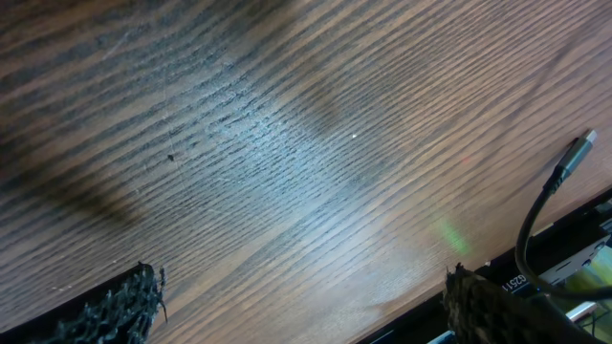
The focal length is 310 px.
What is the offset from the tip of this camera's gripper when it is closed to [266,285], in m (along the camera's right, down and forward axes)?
(-0.020, 0.023, 0.061)

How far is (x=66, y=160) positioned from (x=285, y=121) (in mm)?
60

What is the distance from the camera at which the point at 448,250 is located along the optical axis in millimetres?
221

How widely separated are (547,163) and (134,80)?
0.225 metres

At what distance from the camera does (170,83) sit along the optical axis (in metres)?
0.078

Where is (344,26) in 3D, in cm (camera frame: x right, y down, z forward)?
(1.0, -4.0, 8.5)

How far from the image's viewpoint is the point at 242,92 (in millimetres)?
86

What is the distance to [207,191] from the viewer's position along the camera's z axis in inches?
4.10

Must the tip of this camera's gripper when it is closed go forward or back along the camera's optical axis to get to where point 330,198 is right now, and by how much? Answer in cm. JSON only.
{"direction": "forward", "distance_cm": 3.6}

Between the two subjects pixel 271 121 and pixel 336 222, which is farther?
pixel 336 222

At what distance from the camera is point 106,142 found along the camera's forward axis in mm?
81

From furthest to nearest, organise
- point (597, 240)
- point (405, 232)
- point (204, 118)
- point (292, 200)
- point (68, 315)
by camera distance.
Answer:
point (597, 240)
point (405, 232)
point (292, 200)
point (204, 118)
point (68, 315)

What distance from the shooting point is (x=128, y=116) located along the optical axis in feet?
0.258

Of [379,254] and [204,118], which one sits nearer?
[204,118]

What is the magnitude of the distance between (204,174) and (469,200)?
6.07 inches

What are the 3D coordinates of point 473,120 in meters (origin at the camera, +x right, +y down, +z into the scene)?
(0.073, -0.023, 0.135)

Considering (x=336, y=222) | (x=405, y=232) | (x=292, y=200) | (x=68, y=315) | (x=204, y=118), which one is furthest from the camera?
(x=405, y=232)

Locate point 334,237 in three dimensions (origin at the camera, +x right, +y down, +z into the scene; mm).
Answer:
(13, 32, 152)

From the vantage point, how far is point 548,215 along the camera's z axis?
0.842 feet

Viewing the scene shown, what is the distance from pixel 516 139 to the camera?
15.9 centimetres

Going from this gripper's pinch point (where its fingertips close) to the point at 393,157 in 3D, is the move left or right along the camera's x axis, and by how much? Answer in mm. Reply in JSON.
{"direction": "right", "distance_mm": 37}

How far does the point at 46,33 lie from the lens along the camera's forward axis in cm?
6.2

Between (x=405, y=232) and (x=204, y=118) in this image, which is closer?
(x=204, y=118)

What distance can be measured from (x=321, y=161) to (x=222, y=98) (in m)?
0.044

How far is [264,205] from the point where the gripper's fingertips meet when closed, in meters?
0.035

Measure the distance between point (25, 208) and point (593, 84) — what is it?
0.235 meters

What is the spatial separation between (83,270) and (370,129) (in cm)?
11.2
